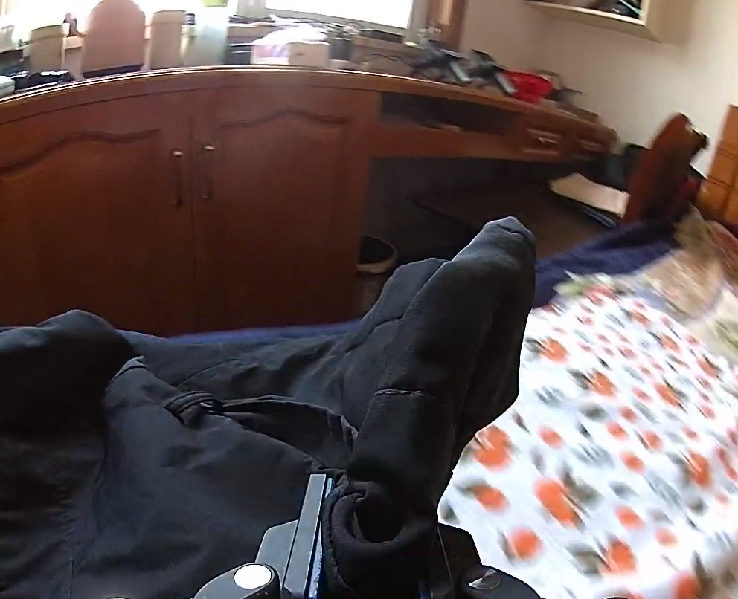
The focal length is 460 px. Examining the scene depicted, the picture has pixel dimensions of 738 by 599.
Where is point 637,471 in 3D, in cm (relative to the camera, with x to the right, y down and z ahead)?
(21.9, 13.1, 31.3)

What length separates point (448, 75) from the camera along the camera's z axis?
1183mm

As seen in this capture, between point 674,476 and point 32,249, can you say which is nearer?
point 674,476

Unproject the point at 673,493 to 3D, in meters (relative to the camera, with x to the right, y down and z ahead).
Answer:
(0.247, 0.145, 0.290)

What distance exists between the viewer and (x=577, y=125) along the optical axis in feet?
4.384

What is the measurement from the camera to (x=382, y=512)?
8.2 centimetres

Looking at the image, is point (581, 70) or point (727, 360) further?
point (581, 70)

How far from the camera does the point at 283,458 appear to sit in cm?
15.3

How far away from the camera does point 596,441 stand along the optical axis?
34.0 centimetres

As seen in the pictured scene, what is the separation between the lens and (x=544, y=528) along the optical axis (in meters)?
0.261

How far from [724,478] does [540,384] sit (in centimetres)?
20.3

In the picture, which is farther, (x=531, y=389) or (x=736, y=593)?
(x=531, y=389)

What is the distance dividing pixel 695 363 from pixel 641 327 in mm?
90

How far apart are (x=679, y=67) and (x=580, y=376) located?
5.383ft

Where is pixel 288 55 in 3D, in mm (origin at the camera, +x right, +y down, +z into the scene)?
(-143, -449, 754)

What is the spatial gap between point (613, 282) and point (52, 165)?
0.834m

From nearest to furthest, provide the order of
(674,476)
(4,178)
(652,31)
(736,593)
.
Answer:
(736,593)
(674,476)
(4,178)
(652,31)

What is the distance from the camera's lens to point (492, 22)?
58.30 inches

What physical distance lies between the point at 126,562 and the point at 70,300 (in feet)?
1.962

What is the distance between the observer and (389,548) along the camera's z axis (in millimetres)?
75

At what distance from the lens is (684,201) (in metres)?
1.090

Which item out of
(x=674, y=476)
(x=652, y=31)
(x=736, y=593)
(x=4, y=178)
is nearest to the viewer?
(x=736, y=593)

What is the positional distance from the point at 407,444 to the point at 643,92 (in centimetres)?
194.9
